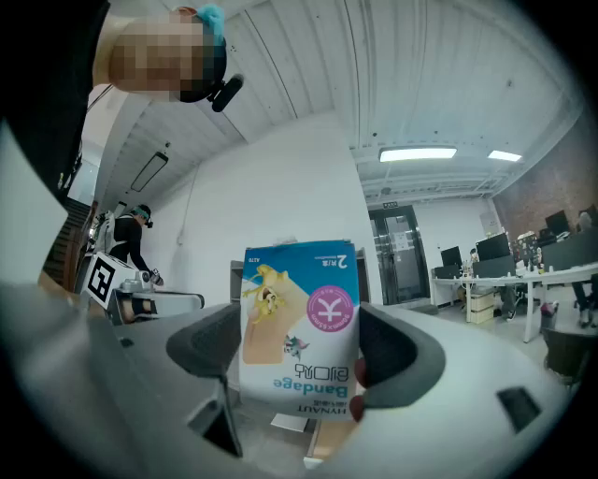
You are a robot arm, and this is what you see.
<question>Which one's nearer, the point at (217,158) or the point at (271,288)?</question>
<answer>The point at (271,288)</answer>
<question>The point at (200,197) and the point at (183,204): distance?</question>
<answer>39 centimeters</answer>
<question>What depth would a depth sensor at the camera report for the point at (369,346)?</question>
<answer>7 centimeters</answer>
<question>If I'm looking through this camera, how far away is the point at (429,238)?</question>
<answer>261 centimeters</answer>
